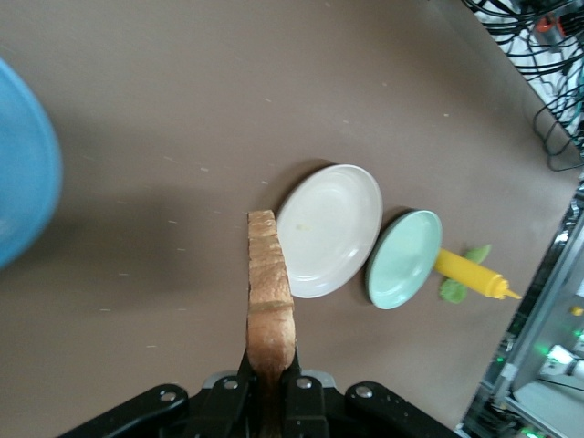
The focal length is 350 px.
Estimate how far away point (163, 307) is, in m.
0.404
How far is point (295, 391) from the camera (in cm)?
11.2
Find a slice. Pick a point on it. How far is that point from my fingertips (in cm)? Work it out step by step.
Where the fingertips would meet: pixel (272, 356), depth ≈ 16.4 cm
Slice: pixel (270, 293), depth ≈ 14.1 cm
Ahead = object depth − fingertip depth = 14.1 − 16.4 = -2.3 cm
Right of the fingertips ≈ 0.1 cm
Down from the fingertips ≈ -3.4 cm
Distance = √(ahead² + right² + down²) = √((-2.3)² + 0.1² + (-3.4)²) = 4.1 cm
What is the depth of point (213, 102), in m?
0.354
